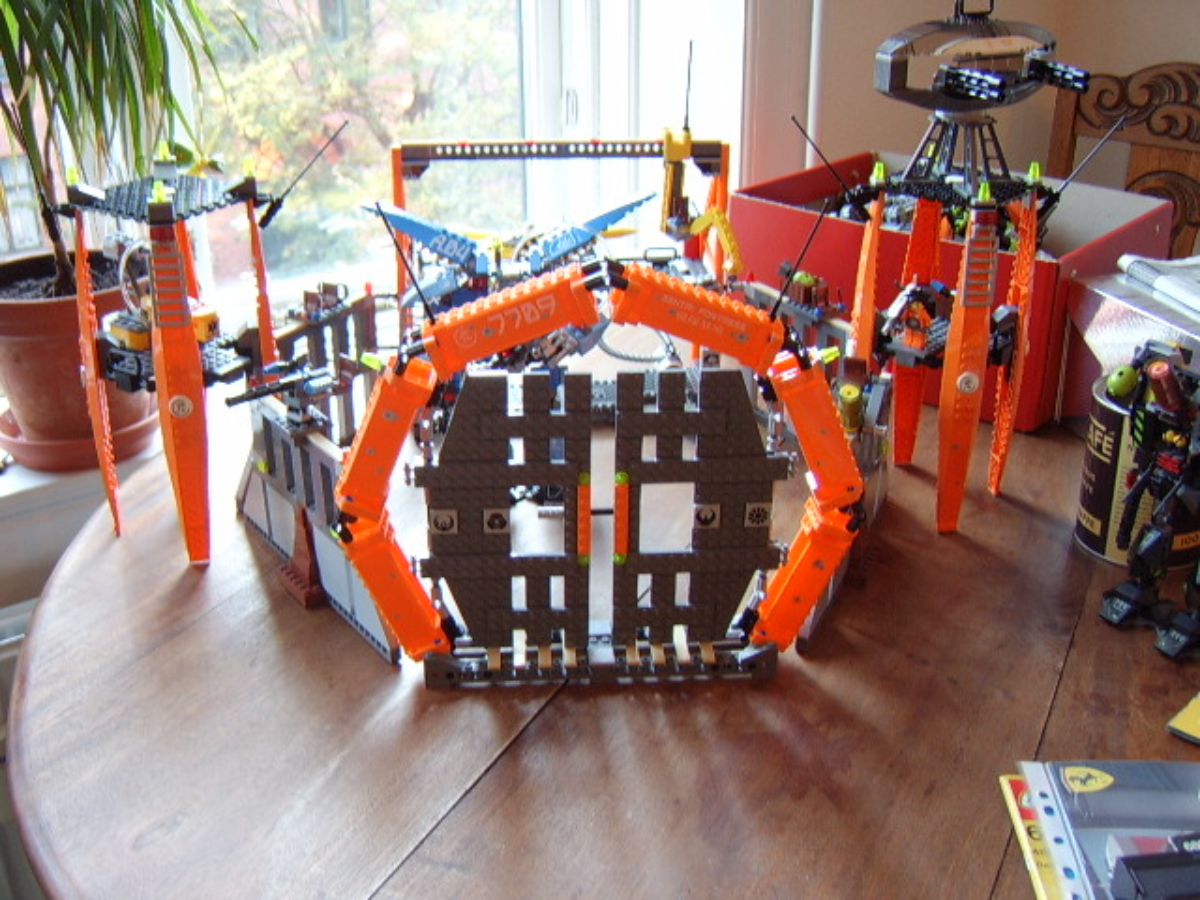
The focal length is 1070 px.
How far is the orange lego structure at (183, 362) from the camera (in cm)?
81.2
